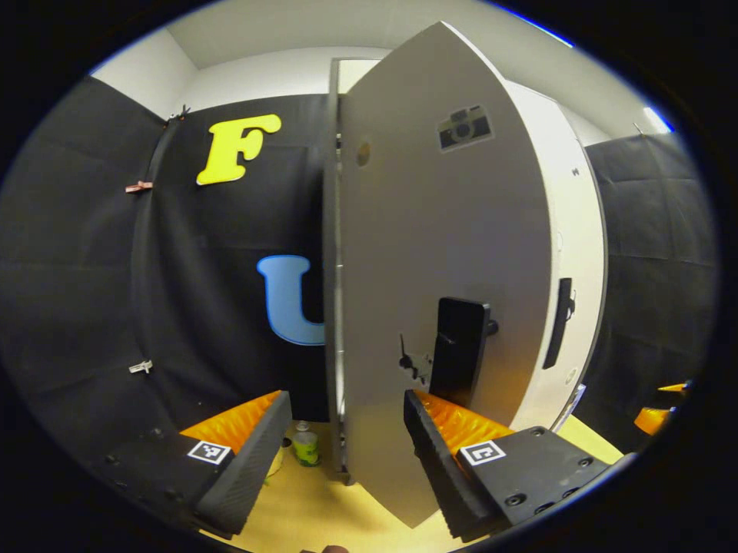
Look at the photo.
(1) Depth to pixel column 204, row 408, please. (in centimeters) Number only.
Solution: 64.1
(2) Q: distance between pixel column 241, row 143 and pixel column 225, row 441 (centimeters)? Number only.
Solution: 92.3
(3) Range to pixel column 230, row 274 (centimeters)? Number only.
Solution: 66.1
